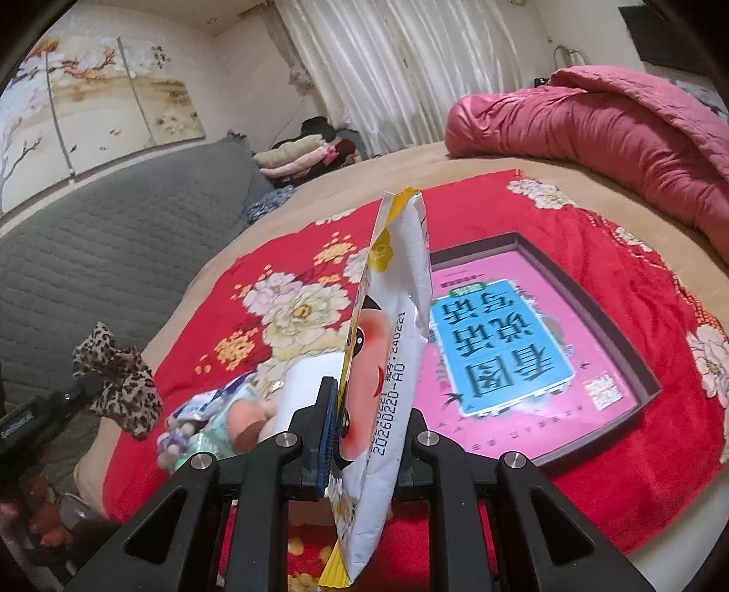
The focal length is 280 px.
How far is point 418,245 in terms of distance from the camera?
71 mm

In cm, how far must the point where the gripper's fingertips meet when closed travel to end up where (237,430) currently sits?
14.5

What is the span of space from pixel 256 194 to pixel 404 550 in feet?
5.928

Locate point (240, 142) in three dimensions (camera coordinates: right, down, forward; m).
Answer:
(-0.841, -1.194, 1.589)

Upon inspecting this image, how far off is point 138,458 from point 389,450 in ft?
1.452

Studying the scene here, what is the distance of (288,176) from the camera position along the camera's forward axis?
1784 mm

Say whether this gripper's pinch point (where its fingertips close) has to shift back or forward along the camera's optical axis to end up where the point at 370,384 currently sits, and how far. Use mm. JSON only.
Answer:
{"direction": "back", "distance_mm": 56}

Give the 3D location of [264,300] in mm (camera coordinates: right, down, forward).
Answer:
(-190, -23, 537)

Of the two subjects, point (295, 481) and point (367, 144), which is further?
point (367, 144)

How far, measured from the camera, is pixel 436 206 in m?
0.586

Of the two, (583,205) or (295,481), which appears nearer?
(295,481)

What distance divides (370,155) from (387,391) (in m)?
2.901

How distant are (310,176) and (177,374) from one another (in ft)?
5.699

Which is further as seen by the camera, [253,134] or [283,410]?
[253,134]

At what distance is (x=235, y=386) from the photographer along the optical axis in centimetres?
28.9

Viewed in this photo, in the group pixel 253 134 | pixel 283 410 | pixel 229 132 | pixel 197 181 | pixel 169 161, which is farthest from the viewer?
pixel 253 134

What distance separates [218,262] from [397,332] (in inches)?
39.78

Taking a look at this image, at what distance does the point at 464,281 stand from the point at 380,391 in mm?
318

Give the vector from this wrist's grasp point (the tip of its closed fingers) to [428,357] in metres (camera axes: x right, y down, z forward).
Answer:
(0.069, 0.010, 0.148)

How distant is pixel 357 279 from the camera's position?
46.8 cm

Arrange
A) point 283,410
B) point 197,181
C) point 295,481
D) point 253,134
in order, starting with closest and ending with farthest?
point 295,481 < point 283,410 < point 197,181 < point 253,134

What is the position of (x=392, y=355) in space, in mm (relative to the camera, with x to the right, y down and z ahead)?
(8, 11, 67)

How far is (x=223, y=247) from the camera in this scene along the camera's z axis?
1137 mm

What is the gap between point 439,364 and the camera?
266mm

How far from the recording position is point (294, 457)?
0.072 meters

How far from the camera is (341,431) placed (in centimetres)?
8.3

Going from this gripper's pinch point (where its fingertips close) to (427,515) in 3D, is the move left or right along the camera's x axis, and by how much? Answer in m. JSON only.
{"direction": "right", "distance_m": 0.047}
